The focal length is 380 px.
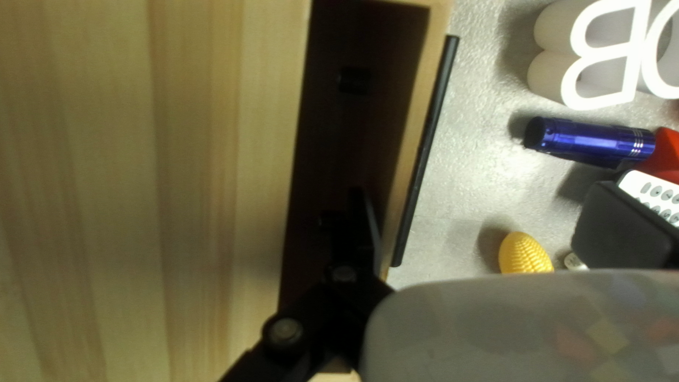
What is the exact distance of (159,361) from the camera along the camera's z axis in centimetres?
13.9

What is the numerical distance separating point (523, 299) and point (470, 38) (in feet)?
0.734

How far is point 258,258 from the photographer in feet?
0.401

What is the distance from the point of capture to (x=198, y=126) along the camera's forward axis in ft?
0.334

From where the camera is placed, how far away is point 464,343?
6.9cm

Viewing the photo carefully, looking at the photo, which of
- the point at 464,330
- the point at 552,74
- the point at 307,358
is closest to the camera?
the point at 464,330

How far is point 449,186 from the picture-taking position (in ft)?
0.993

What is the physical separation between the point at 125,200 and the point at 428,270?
277mm

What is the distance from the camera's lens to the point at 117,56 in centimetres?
9.3

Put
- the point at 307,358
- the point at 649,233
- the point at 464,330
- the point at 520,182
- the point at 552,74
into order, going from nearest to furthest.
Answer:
the point at 464,330, the point at 307,358, the point at 649,233, the point at 552,74, the point at 520,182

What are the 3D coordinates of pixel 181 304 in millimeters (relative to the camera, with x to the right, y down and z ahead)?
(-52, 37, 129)

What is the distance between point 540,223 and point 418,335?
300mm

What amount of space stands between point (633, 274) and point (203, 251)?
11.2cm

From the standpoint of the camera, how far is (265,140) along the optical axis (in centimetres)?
10.5

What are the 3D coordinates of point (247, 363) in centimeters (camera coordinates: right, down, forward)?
(-2.1, 4.0, 9.1)

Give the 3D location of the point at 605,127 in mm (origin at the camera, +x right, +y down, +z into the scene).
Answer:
(192, -47, 271)

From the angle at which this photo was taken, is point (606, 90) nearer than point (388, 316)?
No

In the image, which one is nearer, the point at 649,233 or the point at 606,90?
the point at 649,233

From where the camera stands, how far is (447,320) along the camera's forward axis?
7.3 centimetres

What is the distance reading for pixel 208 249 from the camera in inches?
4.70

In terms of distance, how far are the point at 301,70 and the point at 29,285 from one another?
10.9 cm

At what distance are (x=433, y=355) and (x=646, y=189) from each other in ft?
1.008

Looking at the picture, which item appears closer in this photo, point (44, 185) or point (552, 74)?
point (44, 185)
